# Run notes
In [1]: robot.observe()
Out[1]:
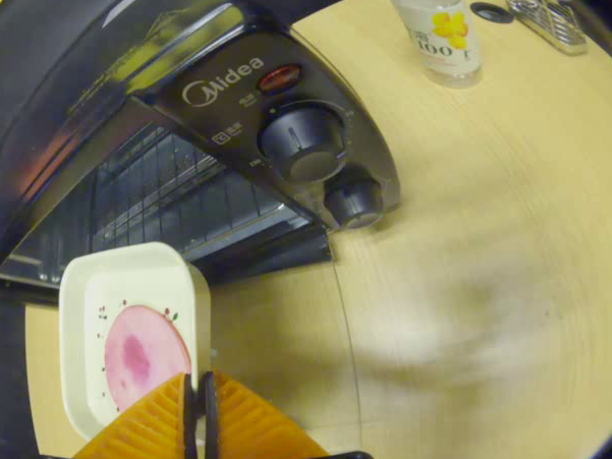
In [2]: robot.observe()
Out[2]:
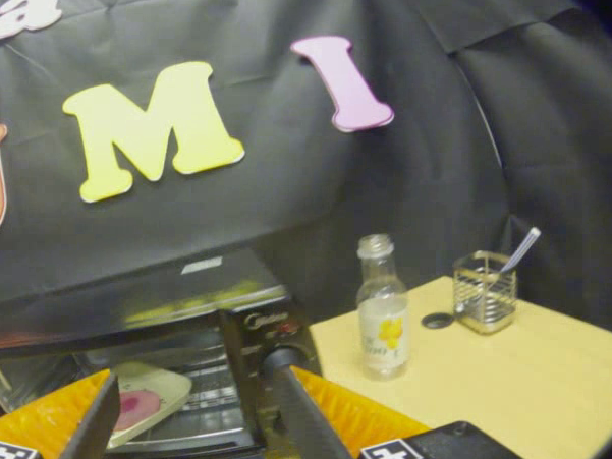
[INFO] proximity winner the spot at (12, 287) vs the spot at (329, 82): The spot at (12, 287)
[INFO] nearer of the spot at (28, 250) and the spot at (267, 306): The spot at (267, 306)
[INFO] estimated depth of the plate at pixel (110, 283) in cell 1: 7 inches
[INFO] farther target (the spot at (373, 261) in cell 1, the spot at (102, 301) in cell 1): The spot at (373, 261) in cell 1
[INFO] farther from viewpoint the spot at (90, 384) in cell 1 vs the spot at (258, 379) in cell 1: The spot at (258, 379) in cell 1
